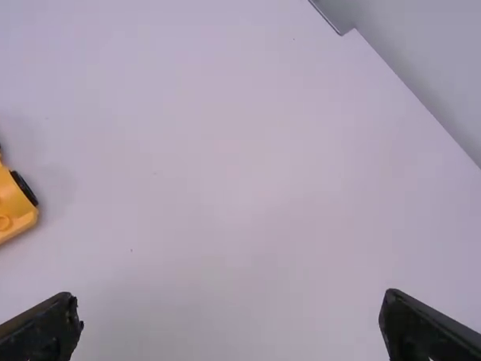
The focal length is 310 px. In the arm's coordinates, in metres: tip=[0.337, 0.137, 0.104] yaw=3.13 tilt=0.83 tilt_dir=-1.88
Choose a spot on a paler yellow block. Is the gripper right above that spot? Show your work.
Paler yellow block: at (5, 203)
Where the gripper would land: (170, 304)
Offset right in the picture: about -0.107 m
Offset up in the picture: about 0.058 m
Picture right, in the arm's axes = (cos(yaw), sin(yaw)) = (cos(3.13), sin(3.13)) = (-1.000, 0.012)
Picture up, in the arm's axes = (-sin(yaw), cos(yaw)) = (-0.012, -1.000)
Move = offset right * picture right + offset up * picture up = -0.107 * (-1.000, 0.012) + 0.058 * (-0.012, -1.000) = (0.106, -0.059) m
New position = tip + move = (0.337, 0.137) + (0.106, -0.059) = (0.443, 0.078) m
Length of the move = sqrt(0.106^2 + (-0.059)^2) = 0.121 m
Lined up (within 0.02 m)? 0.121 >= 0.02, so no
